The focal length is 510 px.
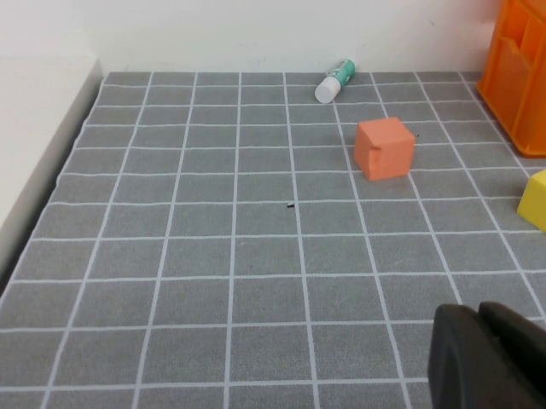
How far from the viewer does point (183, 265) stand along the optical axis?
0.358 metres

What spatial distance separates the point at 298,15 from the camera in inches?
21.53

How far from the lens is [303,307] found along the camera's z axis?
33.0 cm

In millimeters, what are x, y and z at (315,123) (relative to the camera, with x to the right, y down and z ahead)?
(44, -87, 503)

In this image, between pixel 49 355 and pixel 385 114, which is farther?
pixel 385 114

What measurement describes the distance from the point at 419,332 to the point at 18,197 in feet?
1.006

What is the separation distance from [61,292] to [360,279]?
0.197 meters

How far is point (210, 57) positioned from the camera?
575 mm

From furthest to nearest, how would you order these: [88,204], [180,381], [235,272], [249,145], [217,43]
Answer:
[217,43] → [249,145] → [88,204] → [235,272] → [180,381]

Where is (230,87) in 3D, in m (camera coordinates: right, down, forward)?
(-0.043, -0.135, 0.560)

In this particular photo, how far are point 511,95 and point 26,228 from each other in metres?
0.428

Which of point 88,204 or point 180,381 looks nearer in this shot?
point 180,381

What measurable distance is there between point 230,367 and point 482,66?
0.465 meters

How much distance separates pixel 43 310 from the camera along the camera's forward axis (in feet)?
1.074

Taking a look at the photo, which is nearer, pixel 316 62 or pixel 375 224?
pixel 375 224

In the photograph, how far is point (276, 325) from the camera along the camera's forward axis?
12.58 inches

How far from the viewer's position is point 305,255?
1.198 ft

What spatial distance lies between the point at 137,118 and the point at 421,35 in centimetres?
31.6

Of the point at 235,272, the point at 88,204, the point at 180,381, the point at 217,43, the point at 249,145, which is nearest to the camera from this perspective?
the point at 180,381

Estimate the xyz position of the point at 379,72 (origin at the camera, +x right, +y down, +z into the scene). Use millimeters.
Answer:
(124, -157, 585)

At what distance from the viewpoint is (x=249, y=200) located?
412 millimetres

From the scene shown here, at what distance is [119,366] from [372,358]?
14.6 cm

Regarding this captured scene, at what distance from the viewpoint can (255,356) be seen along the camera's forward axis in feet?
0.993
